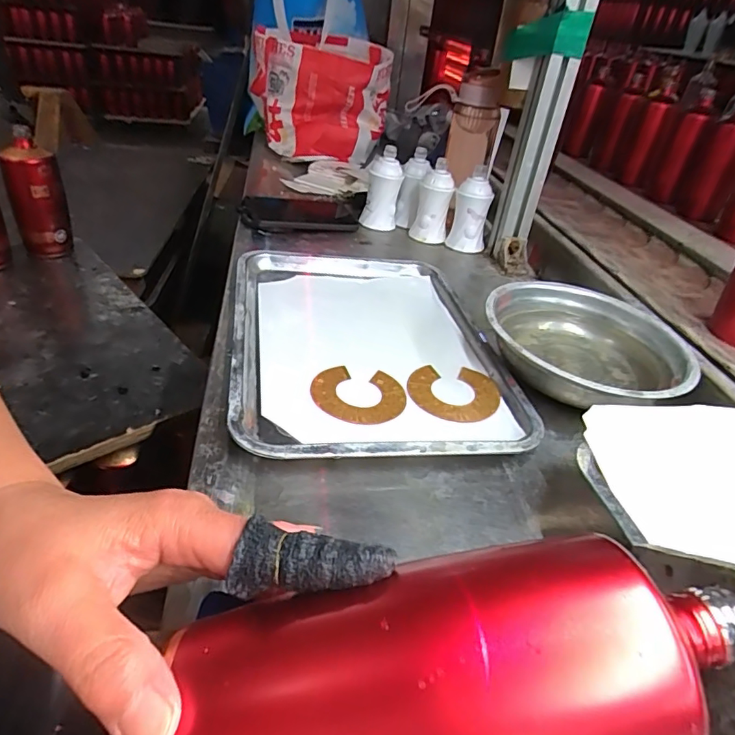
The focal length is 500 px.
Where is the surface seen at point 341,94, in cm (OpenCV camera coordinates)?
(-5.1, -54.2, 100.2)

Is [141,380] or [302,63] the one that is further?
[302,63]

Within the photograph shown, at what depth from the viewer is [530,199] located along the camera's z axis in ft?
2.34

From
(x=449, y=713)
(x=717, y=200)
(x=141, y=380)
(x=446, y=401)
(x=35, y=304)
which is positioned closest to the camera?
(x=449, y=713)

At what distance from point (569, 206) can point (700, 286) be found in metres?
0.32

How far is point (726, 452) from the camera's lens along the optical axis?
15.00 inches

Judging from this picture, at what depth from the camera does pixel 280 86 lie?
39.95 inches

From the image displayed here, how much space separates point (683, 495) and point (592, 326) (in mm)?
243

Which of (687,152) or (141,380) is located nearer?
(141,380)

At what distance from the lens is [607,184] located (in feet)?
3.79

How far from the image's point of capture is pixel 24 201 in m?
0.85

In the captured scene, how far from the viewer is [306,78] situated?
3.280ft

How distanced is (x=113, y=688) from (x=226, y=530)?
0.06 m

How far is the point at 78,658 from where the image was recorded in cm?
14.9

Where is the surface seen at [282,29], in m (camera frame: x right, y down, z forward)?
(-0.172, -0.682, 1.018)

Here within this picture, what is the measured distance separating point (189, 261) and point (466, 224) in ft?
3.45

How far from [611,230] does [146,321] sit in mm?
788

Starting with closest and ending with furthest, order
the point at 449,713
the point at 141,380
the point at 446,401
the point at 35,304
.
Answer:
the point at 449,713
the point at 446,401
the point at 141,380
the point at 35,304

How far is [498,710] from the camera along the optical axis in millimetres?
165

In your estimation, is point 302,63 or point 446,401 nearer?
point 446,401

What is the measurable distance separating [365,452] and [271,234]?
0.45 meters

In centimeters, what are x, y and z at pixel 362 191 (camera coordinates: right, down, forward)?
(-0.9, -31.7, 91.2)

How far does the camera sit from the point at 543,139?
0.66m
